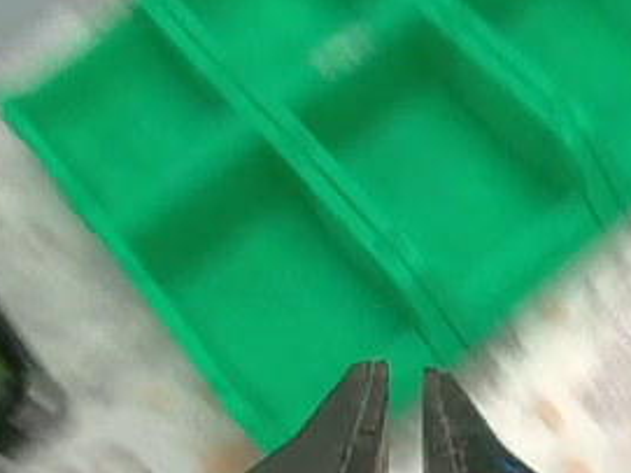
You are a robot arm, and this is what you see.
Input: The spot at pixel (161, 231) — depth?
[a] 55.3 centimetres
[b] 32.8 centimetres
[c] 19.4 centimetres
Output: a
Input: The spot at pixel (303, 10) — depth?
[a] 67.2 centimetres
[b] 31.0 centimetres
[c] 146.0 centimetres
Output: a
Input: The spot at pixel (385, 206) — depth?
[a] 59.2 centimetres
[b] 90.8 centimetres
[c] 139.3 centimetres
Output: a
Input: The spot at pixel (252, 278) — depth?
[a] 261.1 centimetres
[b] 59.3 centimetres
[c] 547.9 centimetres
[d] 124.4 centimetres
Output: b
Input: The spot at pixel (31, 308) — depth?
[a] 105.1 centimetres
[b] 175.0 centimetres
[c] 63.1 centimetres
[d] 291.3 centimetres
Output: c
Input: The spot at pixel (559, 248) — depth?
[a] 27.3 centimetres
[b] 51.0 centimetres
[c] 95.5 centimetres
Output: b
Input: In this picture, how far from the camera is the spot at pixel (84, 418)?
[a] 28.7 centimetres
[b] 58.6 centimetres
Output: b
